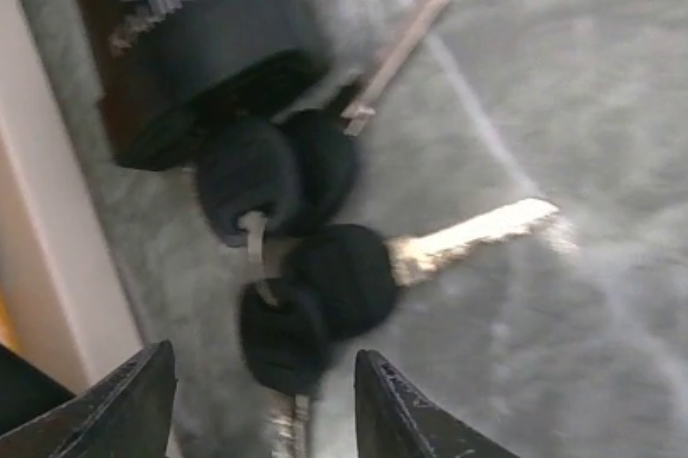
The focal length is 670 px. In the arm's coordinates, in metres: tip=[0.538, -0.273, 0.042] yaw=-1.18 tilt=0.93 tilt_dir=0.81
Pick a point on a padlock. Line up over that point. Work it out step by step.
Padlock: pixel (204, 36)
Where the gripper would land: (290, 354)
Offset right in the picture ~ -0.009 m
Offset up in the picture ~ 0.070 m
Picture right, in the arm's axes = (cos(yaw), sin(yaw)) = (cos(-1.18), sin(-1.18)) = (0.381, -0.925)
Picture up, in the arm's axes = (-sin(yaw), cos(yaw)) = (0.925, 0.381)
Move = offset right * picture right + offset up * picture up = -0.009 * (0.381, -0.925) + 0.070 * (0.925, 0.381) = (0.061, 0.035) m
Target = tip + move = (0.538, -0.273) + (0.061, 0.035) = (0.599, -0.238) m
Length of the move = sqrt(0.061**2 + 0.035**2) = 0.070 m
Lined up to begin with (within 0.02 m)? 0.070 >= 0.02, so no
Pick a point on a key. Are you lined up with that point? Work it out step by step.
Key: pixel (355, 270)
Where the gripper would land: (290, 354)
Offset right in the picture ~ 0.016 m
Offset up in the picture ~ 0.020 m
Picture right, in the arm's axes = (cos(yaw), sin(yaw)) = (cos(-1.18), sin(-1.18)) = (0.381, -0.925)
Picture up, in the arm's axes = (-sin(yaw), cos(yaw)) = (0.925, 0.381)
Move = offset right * picture right + offset up * picture up = 0.016 * (0.381, -0.925) + 0.020 * (0.925, 0.381) = (0.025, -0.007) m
Target = tip + move = (0.538, -0.273) + (0.025, -0.007) = (0.563, -0.280) m
Length of the move = sqrt(0.025**2 + (-0.007)**2) = 0.026 m
Lined up (within 0.02 m)? 0.026 >= 0.02, so no
